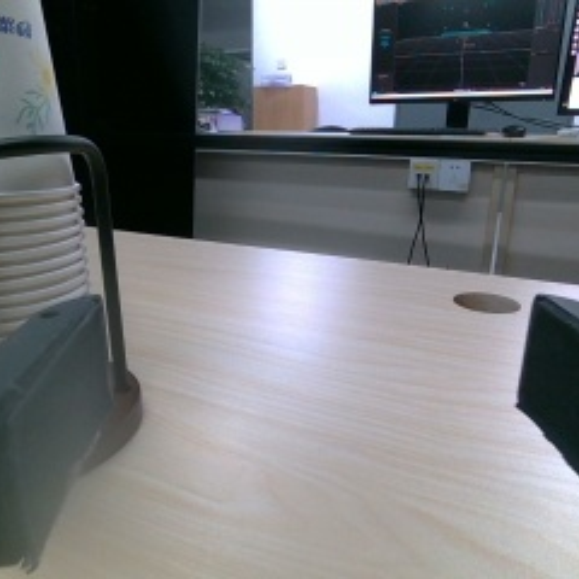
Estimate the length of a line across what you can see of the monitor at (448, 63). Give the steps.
Real span ≈ 56.1 cm
Opposite edges: (372, 63), (558, 63)
Apparent span = 558 - 372 = 186 px
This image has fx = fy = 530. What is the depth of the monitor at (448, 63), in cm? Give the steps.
Distance = focal length · real span / apparent span = 530 · 56.1 / 186 = 159.9 cm
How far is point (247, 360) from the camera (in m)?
0.308
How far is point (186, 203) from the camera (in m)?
1.486
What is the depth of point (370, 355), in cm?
31.5
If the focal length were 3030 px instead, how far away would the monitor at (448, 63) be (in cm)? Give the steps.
Distance = focal length · real span / apparent span = 3030 · 56.1 / 186 = 913.9 cm
